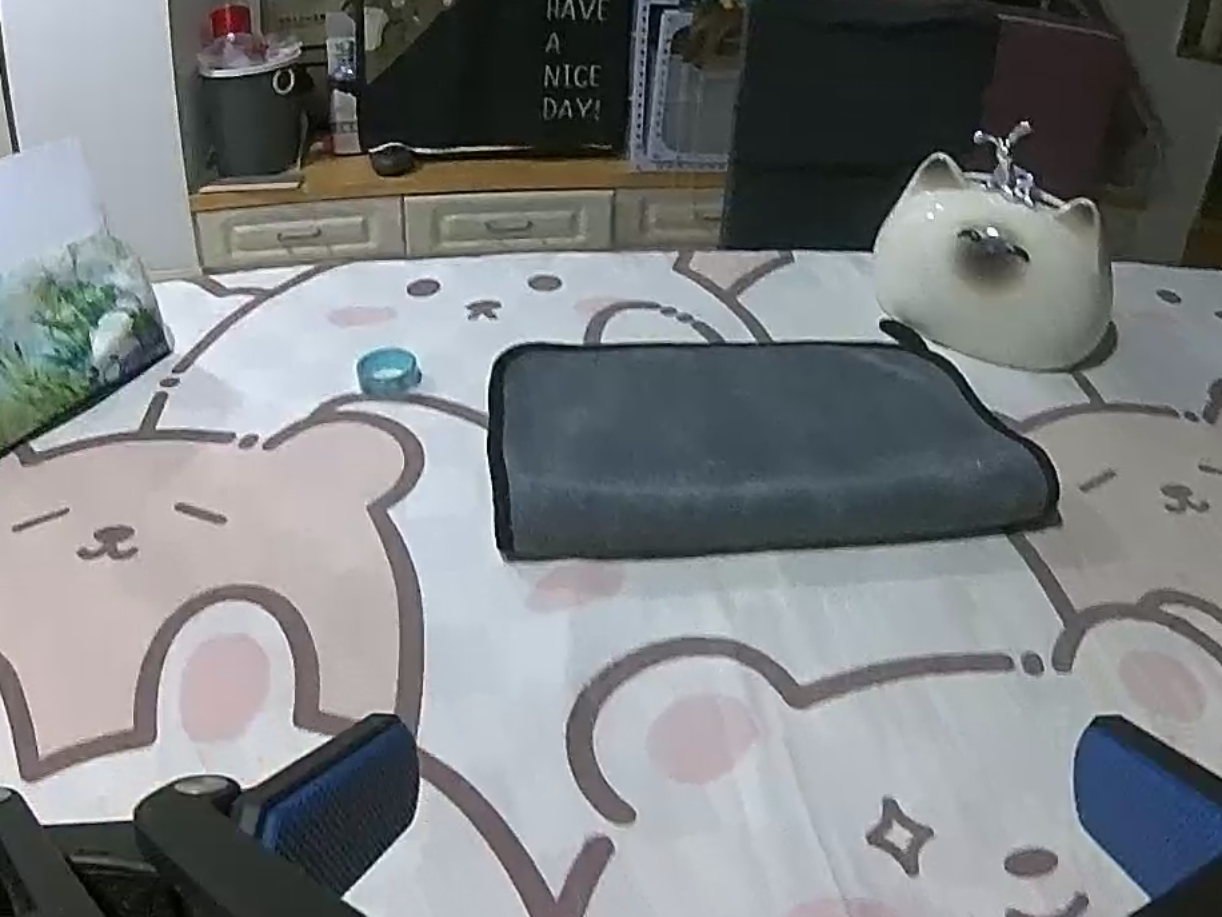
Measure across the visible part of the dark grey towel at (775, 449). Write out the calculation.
Actual size ~ 29.4 cm
Edges: (488, 453), (1033, 446)
Size in the image = sqrt((1033 - 488)**2 + (453 - 446)**2) = 545 px
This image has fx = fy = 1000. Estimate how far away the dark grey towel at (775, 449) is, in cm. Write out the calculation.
Distance from the camera = focal length * actual size / size in the image = 1000 * 29.4 / 545 = 53.9 cm
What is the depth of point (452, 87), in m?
2.02
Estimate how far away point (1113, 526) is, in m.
0.55
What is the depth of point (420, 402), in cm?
56.4
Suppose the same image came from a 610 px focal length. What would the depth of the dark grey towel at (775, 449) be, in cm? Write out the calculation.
Distance from the camera = focal length * actual size / size in the image = 610 * 29.4 / 545 = 32.9 cm
